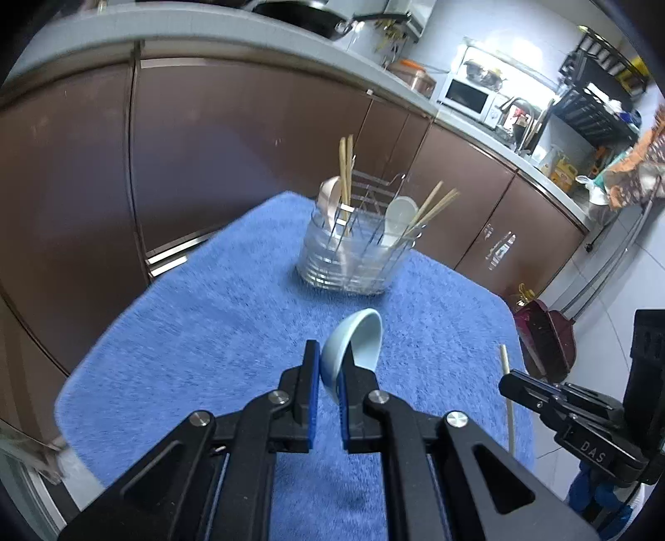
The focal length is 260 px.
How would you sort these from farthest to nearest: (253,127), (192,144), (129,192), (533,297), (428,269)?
(533,297) > (428,269) > (253,127) > (192,144) > (129,192)

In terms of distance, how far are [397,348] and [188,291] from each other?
0.910 feet

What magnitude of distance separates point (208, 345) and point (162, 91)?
313 millimetres

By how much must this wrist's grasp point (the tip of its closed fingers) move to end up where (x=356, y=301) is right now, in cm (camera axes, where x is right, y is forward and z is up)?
(4.0, 23.3, 0.4)

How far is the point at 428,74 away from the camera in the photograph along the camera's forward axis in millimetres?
1186

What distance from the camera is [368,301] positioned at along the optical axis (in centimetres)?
37.1

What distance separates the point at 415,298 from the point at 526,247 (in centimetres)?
93.4

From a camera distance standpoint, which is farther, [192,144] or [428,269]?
[428,269]

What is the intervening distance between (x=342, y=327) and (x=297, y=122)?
453 mm

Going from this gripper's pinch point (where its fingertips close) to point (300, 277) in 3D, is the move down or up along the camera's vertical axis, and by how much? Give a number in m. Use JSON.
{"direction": "up", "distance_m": 0.038}

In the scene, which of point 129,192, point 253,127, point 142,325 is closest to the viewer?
point 142,325

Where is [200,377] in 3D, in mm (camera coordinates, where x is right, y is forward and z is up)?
(-128, 218, -97)

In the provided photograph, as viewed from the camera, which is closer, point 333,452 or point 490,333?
point 333,452

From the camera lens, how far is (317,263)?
1.088 feet

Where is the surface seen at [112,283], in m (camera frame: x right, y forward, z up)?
(-0.347, 0.301, -0.005)

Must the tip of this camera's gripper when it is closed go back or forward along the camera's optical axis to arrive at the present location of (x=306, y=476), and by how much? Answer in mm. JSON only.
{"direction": "forward", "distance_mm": 52}

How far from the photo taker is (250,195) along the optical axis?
46.2 centimetres

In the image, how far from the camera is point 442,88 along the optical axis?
1.192m

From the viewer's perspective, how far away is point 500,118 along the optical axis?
104.6 cm

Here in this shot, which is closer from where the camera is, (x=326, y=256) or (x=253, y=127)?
(x=326, y=256)

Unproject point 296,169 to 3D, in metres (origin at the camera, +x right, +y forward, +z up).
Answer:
(-0.071, 0.519, 0.240)

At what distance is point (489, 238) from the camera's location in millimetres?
1018

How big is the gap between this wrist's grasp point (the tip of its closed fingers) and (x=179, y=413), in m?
0.174

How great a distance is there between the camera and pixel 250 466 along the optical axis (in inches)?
1.92

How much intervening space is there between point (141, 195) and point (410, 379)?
43.8 centimetres

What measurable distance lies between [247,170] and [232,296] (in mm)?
246

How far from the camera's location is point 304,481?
177 millimetres
